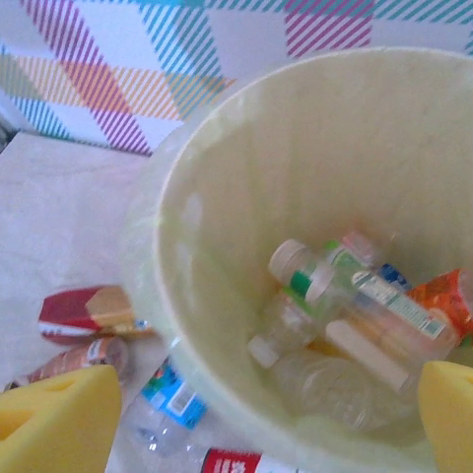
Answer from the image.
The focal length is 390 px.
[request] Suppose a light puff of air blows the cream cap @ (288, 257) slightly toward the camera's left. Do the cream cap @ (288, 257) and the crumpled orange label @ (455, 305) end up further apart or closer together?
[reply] further apart
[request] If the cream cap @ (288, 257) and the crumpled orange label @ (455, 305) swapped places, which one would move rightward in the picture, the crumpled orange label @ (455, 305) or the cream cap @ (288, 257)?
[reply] the cream cap
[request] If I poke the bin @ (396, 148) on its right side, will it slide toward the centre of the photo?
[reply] yes
